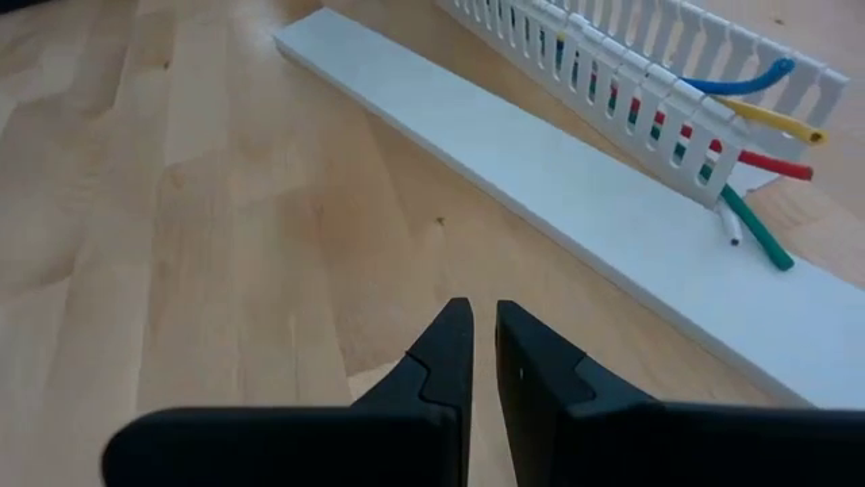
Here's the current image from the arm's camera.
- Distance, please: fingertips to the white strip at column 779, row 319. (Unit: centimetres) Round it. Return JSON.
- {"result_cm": 12}
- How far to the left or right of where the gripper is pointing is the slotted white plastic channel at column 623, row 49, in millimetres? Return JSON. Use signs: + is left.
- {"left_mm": -79}
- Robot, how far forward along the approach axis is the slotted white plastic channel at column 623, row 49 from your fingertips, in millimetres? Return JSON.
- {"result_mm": 130}
